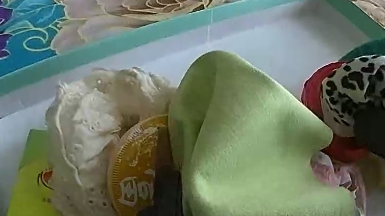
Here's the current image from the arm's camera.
Would you mind estimating how wide the gold disc at <137, 169> is? Roughly is fine. Write numbers in words. Seventeen millimetres.
Kindly provide the distance between the green packet at <31, 211> and the teal-rimmed box at <97, 53>. Roughly is fine. Write numbers in words. One hundred four millimetres.
Give the depth of the teal-rimmed box at <97, 53> relative to the camera. Roughly is fine. Write numbers in words. One hundred eighty-seven millimetres.
